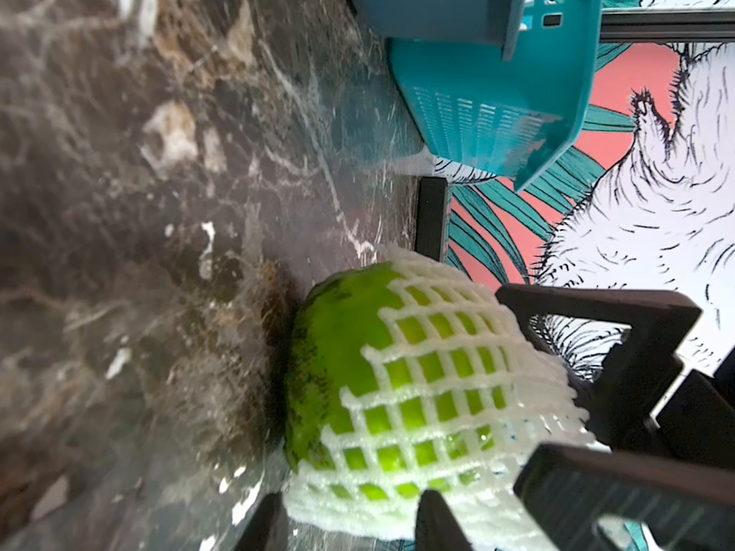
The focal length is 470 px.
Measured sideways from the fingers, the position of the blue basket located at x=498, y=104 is 8.4cm right.
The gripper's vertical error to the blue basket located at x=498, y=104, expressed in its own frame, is 3.6cm up.
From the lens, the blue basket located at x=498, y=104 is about 26.3cm away.
